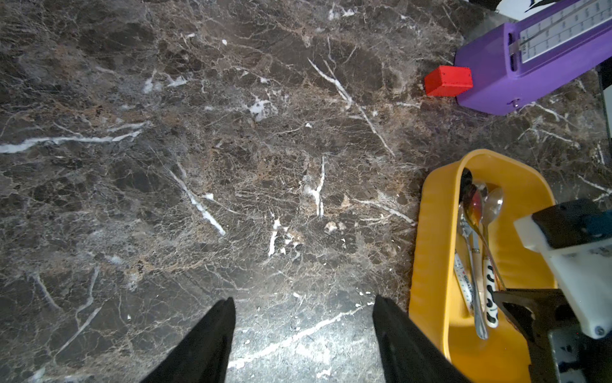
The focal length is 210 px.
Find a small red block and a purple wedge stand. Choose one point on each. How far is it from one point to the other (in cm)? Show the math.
Small red block: pixel (448, 80), depth: about 30.6 cm
Purple wedge stand: pixel (530, 66), depth: about 27.5 cm
Gap in the image plane: about 8.4 cm
Depth gap = 30.6 - 27.5 = 3.1 cm
Total distance = sqrt(gap in the image plane^2 + depth gap^2) = sqrt(8.4^2 + 3.1^2) = 9.0 cm
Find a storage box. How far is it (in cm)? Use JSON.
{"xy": [431, 265], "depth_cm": 24.9}
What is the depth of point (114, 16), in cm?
23.1
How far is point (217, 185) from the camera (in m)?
0.24
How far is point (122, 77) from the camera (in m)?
0.23
